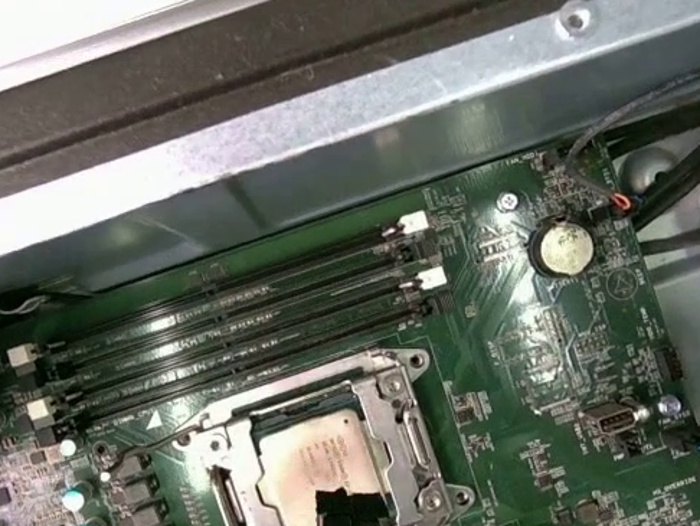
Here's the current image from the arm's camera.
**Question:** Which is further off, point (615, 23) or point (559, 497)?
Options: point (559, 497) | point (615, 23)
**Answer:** point (559, 497)

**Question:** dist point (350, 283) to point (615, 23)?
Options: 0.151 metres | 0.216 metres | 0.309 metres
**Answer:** 0.151 metres

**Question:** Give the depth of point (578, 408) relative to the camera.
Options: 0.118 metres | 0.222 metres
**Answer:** 0.222 metres

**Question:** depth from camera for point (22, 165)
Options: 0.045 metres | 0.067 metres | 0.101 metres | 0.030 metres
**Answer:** 0.067 metres

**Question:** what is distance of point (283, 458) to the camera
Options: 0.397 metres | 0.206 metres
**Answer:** 0.206 metres

